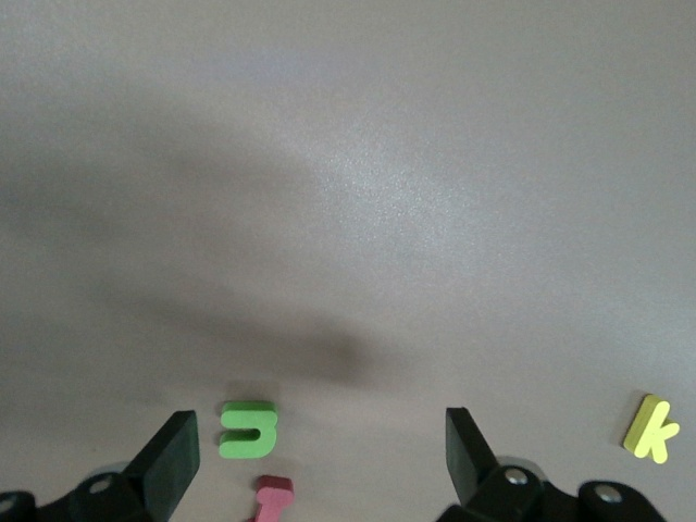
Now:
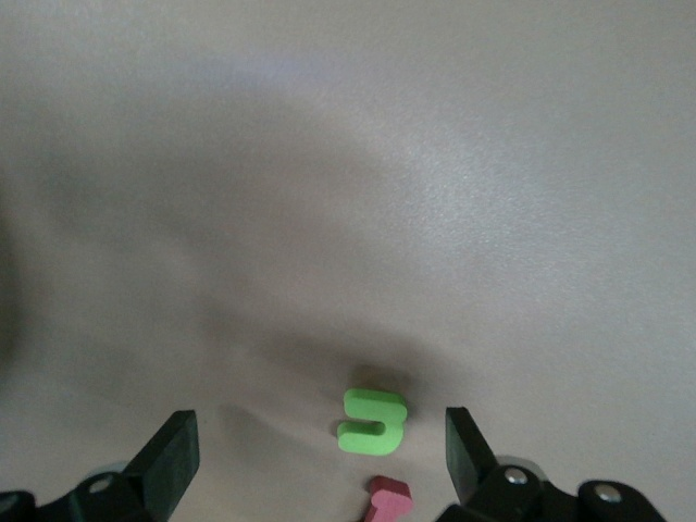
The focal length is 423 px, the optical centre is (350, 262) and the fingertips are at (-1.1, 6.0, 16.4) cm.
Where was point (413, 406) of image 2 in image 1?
[290, 409]
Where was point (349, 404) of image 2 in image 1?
[225, 416]
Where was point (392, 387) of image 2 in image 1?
[265, 396]
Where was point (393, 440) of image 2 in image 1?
[268, 443]
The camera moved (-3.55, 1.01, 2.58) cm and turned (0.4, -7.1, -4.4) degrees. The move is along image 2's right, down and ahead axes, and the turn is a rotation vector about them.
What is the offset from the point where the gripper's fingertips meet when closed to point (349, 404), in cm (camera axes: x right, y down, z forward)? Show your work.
Same point in image 1: (225, 416)
Lens distortion: small
With the camera's turn undone = (225, 416) rotated by (-0.4, 7.1, 4.4) degrees = (269, 407)
Shift in x = 269 − 349 = -80 px
Pixels from centre = 269 − 350 = -81 px
Depth = (focal length × move right − pixels from centre × move ahead) ÷ shift = (423 × (-3.55) − (-81) × 2.58) ÷ (-80) = (-1501.65 − (-208.98)) ÷ (-80) = -1292.67 ÷ (-80) = 16.2 cm
Right of the camera = (x − centre x) × depth ÷ focal length = (349 − 350) × 16.2 ÷ 423 = 0.0 cm
Down from the camera = (y − centre y) × depth ÷ focal length = (404 − 262) × 16.2 ÷ 423 = 5.4 cm
From the fingertips = (right, down, depth) − fingertips = (0.0, 5.4, 16.2) − (-1.1, 6.0, 16.4) = (1.1, -0.6, -0.2) cm
Would the fingertips close on that exact spot? yes
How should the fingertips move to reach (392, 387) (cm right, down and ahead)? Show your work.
Same point in image 1: (265, 396)
Lens distortion: small
With the camera's turn undone = (265, 396) rotated by (-0.4, 7.1, 4.4) degrees = (308, 392)
Shift in x = 308 − 392 = -84 px
Pixels from centre = 308 − 350 = -42 px
Depth = (focal length × move right − pixels from centre × move ahead) ÷ shift = (423 × (-3.55) − (-42) × 2.58) ÷ (-84) = (-1501.65 − (-108.36)) ÷ (-84) = -1393.29 ÷ (-84) = 16.6 cm
Right of the camera = (x − centre x) × depth ÷ focal length = (392 − 350) × 16.6 ÷ 423 = 1.6 cm
Down from the camera = (y − centre y) × depth ÷ focal length = (387 − 262) × 16.6 ÷ 423 = 4.9 cm
From the fingertips = (right, down, depth) − fingertips = (1.6, 4.9, 16.6) − (-1.1, 6.0, 16.4) = (2.7, -1.1, 0.2) cm
Would the fingertips close on that exact spot? maybe
